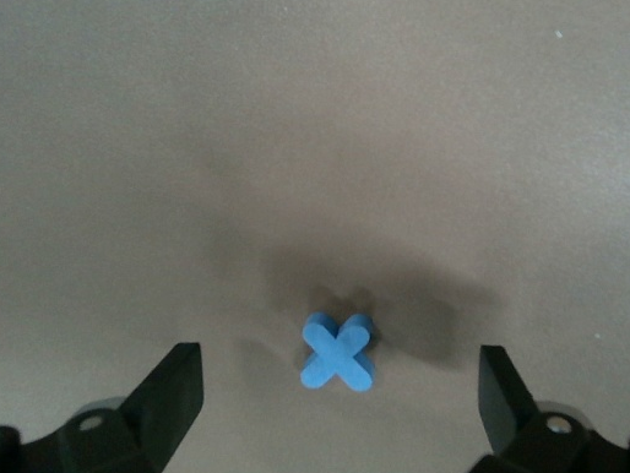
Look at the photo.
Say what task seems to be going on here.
picking up a small object with a gripper
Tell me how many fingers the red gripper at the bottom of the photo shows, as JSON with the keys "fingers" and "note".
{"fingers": 2, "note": "The gripper is black, not red."}
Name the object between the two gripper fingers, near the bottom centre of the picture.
a blue X-shaped piece
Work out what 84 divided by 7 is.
12
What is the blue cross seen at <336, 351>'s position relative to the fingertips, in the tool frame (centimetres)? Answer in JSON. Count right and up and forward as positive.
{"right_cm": -0.1, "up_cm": 1.1, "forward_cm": -0.8}
